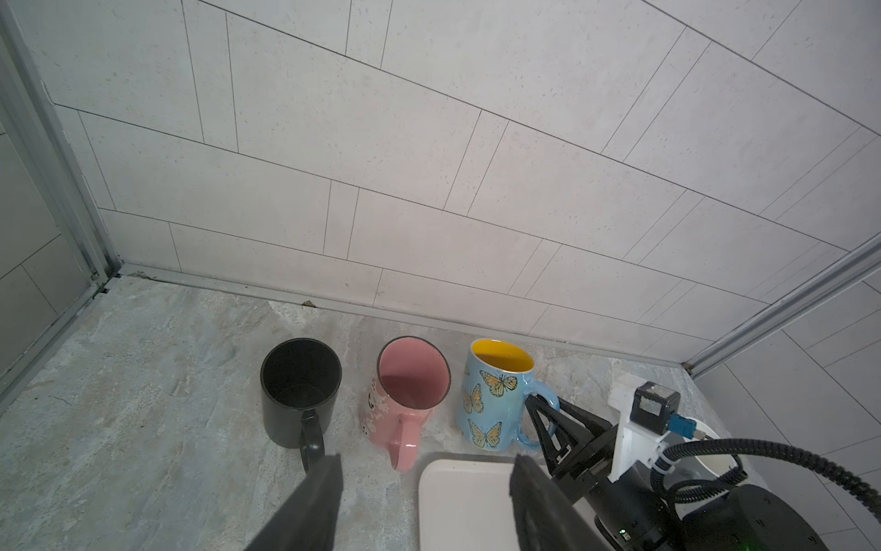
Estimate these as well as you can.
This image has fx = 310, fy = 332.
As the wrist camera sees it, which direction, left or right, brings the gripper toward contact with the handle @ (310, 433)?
left
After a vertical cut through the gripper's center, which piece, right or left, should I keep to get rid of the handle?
right
